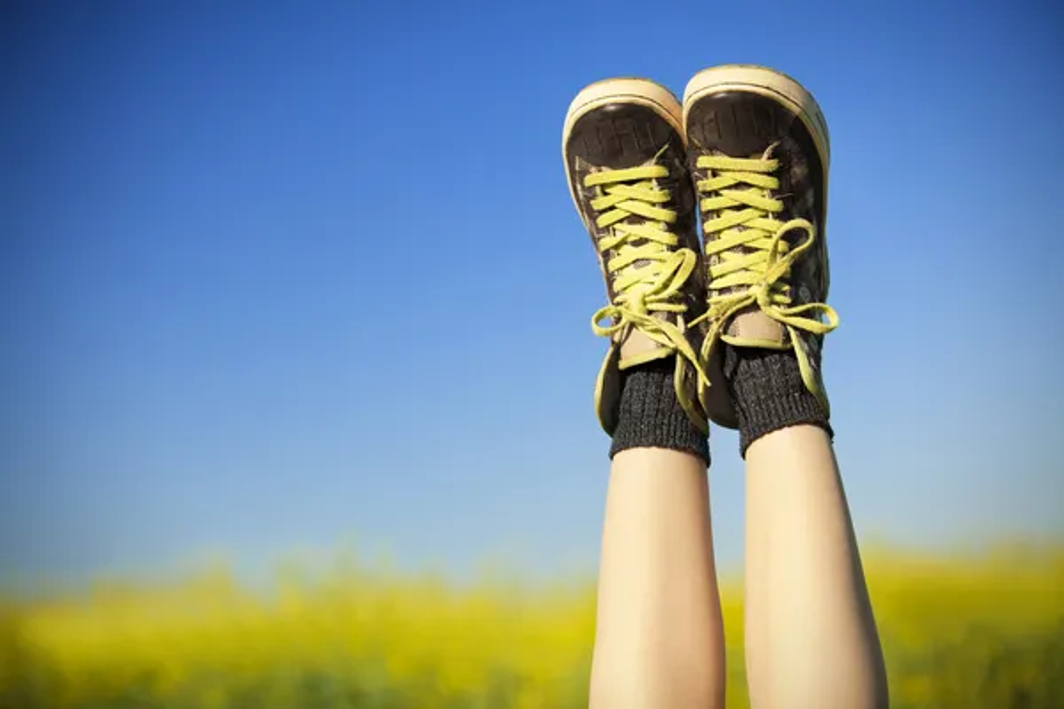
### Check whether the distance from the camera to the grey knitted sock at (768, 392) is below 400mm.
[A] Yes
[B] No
B

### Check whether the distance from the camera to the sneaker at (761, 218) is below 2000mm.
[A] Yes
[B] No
A

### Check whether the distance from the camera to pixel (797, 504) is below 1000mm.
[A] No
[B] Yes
B

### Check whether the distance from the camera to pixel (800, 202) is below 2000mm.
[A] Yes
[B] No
A

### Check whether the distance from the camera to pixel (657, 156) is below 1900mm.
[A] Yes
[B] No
A

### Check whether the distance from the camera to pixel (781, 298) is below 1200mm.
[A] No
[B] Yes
B

